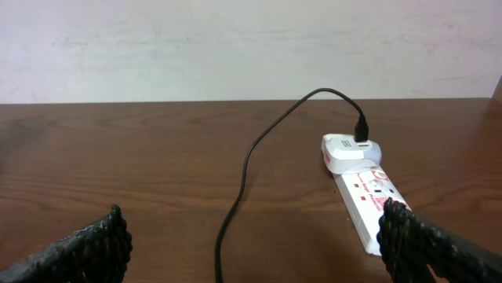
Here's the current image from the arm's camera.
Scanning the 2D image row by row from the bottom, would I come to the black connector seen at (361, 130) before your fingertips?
no
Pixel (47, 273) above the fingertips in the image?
no
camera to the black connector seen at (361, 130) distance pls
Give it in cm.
33.4
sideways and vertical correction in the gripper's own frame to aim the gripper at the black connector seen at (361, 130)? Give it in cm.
14.7 to the right / 5.6 down
